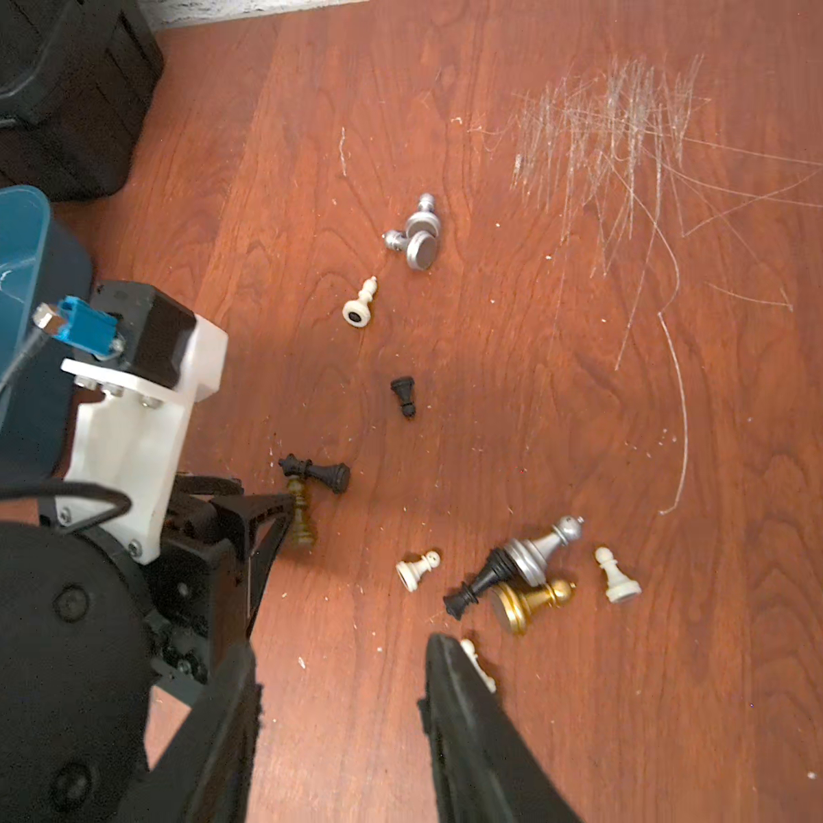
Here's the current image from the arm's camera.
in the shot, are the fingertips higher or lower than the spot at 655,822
Higher

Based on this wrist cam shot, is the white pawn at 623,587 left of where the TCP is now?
No

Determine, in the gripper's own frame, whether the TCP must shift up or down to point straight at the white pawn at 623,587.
Down

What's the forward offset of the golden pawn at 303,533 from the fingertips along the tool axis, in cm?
15.8 centimeters

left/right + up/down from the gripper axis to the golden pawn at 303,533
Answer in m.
Left: 0.030 meters and down: 0.104 meters

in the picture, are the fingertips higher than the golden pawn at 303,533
No

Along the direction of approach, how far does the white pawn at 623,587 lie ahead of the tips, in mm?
104 millimeters

